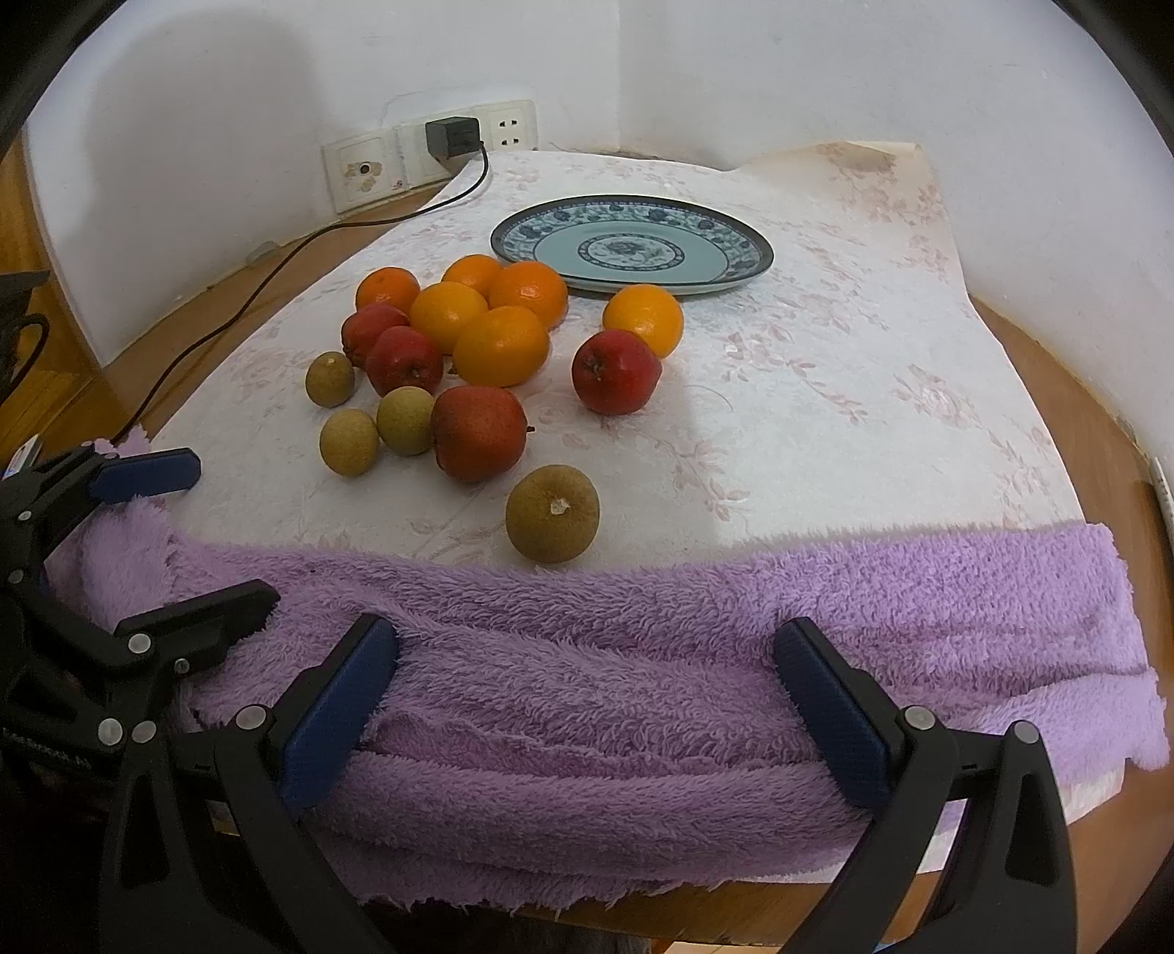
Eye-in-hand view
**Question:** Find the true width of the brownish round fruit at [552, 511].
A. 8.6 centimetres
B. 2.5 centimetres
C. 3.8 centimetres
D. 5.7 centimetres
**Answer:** B. 2.5 centimetres

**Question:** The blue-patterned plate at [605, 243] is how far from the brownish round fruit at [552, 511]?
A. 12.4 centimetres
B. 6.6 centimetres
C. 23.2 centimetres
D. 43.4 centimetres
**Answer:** C. 23.2 centimetres

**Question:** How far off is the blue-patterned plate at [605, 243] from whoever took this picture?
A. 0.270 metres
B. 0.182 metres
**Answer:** A. 0.270 metres

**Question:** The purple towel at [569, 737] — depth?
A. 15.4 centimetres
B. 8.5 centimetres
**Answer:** B. 8.5 centimetres

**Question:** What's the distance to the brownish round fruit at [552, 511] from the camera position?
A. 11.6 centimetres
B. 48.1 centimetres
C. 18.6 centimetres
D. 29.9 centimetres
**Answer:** A. 11.6 centimetres

